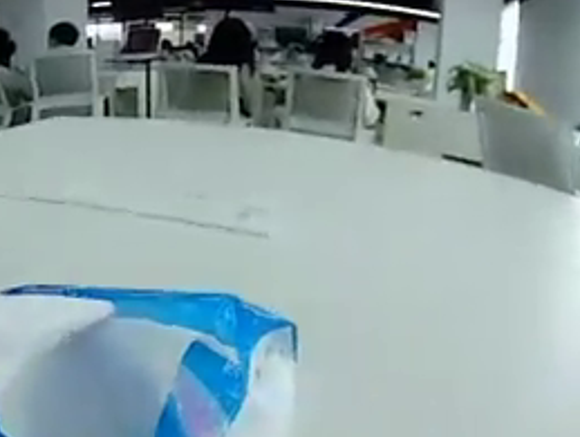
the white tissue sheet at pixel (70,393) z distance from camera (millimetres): 129
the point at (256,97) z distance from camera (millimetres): 2909
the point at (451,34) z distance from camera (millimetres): 4552
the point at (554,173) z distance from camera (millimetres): 1230
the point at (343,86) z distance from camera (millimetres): 2883
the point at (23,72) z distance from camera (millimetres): 2835
